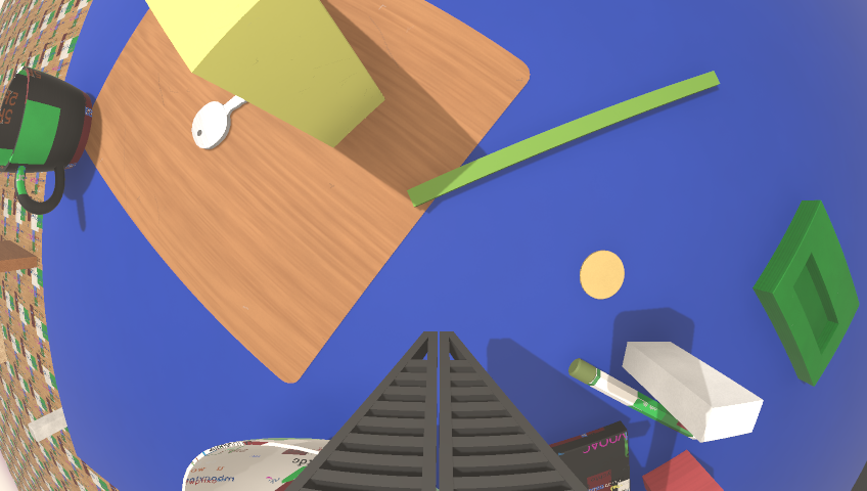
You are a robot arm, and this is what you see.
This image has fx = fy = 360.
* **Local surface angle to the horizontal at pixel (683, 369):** 90°
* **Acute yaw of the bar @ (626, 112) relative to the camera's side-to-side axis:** 24°
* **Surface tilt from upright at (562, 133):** 90°
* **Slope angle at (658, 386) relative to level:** 90°
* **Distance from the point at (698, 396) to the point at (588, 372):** 67mm
